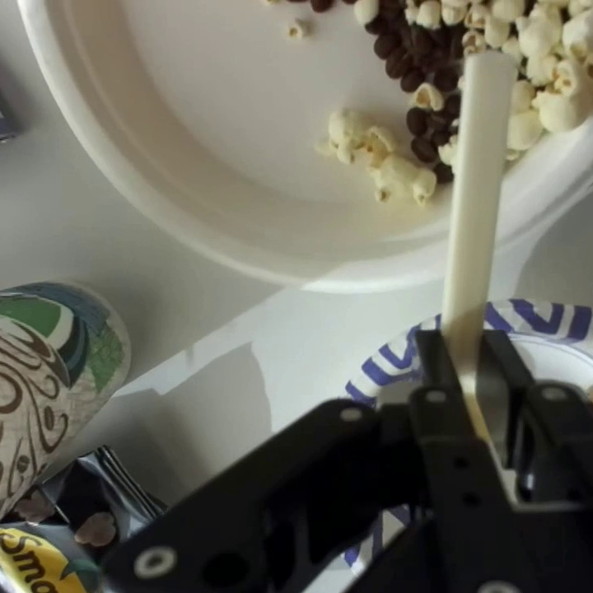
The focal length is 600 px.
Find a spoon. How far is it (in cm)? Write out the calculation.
Position in the image: (479, 181)
Edges: (448, 244), (494, 247)
Size in the image = √((494 - 448)² + (247 - 244)²) = 46 px
True size ≈ 1.2 cm
Distance = focal length · true size / size in the image = 600 · 1.2 / 46 = 15.7 cm
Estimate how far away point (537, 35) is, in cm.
18.9
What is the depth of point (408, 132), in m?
0.23
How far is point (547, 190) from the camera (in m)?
0.20
